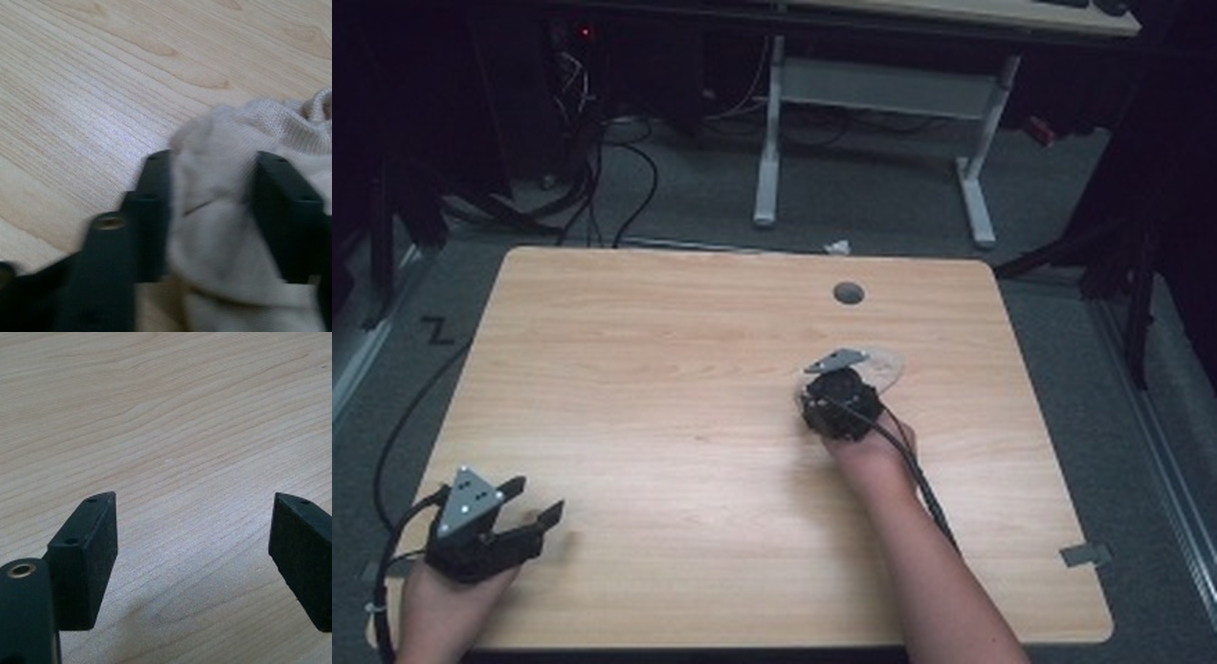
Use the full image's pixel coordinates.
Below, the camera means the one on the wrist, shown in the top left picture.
What is the distance between the camera and pixel (x=309, y=25)? Report lengths in cm.
Answer: 18.4 centimeters.
ok so pixel (x=20, y=177) and pixel (x=242, y=309), which one is further away from the camera in this shot
Answer: Pixel (x=20, y=177).
How far from the camera would you say pixel (x=216, y=313) is? Report lengths in cm.
Answer: 9.4 centimeters.
